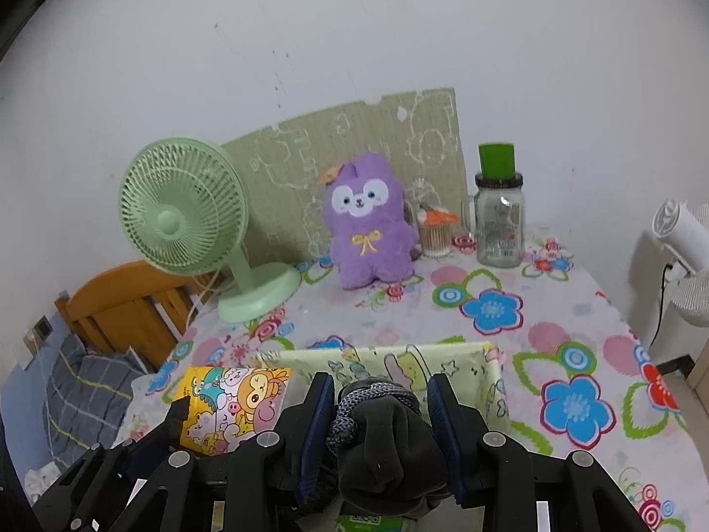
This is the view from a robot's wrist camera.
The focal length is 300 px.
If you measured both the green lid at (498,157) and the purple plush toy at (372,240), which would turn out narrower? green lid
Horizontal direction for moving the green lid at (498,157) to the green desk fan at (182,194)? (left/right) left
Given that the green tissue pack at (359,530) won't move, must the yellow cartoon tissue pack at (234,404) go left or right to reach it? right
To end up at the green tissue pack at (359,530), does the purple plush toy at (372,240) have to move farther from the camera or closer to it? closer
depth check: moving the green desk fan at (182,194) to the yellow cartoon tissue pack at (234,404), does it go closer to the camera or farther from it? closer
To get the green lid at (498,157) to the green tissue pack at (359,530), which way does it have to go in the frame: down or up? down
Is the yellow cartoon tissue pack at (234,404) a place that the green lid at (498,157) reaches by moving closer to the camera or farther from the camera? closer
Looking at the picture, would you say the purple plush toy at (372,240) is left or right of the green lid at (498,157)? left
